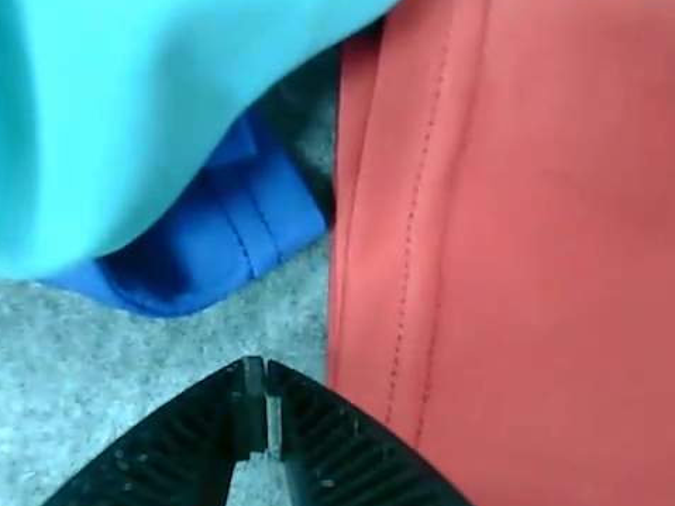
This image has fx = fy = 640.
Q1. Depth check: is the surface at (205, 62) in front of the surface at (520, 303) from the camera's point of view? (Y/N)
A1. Y

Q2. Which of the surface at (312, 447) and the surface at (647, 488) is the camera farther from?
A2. the surface at (647, 488)

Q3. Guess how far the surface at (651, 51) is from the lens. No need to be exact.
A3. 13 centimetres

